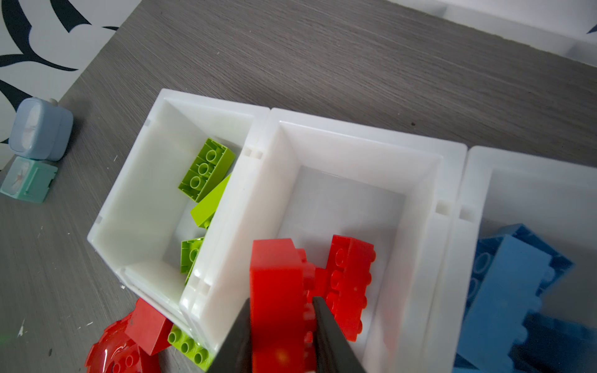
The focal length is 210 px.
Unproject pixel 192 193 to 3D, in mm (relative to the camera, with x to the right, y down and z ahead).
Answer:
(-101, 6, 227)

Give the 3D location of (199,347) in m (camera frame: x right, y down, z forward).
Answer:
(-0.075, 0.132, 0.184)

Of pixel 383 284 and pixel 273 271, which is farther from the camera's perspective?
pixel 383 284

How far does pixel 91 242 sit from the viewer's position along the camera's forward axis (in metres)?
0.17

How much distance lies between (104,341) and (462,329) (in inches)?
12.28

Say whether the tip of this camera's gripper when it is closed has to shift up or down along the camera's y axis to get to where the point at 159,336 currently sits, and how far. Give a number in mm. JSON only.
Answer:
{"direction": "down", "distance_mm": 74}

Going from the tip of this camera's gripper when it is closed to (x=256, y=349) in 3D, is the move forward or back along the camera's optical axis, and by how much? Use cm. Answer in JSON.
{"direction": "back", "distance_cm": 2.0}

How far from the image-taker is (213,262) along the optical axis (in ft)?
0.44

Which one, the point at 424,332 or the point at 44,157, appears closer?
the point at 424,332

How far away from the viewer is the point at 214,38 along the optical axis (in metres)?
0.32

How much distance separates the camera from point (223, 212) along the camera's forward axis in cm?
14.2

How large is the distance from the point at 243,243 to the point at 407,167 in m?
0.12

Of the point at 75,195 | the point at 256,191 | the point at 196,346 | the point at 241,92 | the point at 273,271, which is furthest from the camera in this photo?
the point at 75,195

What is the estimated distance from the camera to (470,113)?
0.19 m

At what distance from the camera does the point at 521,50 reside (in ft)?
0.62

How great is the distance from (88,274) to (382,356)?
34.8 centimetres

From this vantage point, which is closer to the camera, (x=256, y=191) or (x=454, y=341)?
(x=454, y=341)

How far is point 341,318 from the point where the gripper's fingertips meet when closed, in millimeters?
70

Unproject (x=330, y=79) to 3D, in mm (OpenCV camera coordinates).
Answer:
(52, -117, 240)

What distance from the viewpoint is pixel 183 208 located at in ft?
0.81

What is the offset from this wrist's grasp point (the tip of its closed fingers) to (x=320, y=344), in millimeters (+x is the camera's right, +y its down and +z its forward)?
(14, 3, -19)

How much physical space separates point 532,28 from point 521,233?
0.22m

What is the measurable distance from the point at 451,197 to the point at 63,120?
52.4 cm

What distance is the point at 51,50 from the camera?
420 mm

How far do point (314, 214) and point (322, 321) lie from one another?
0.416ft

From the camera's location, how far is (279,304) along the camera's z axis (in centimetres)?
7.4

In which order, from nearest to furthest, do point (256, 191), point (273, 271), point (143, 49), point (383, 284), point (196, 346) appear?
point (273, 271), point (256, 191), point (383, 284), point (196, 346), point (143, 49)
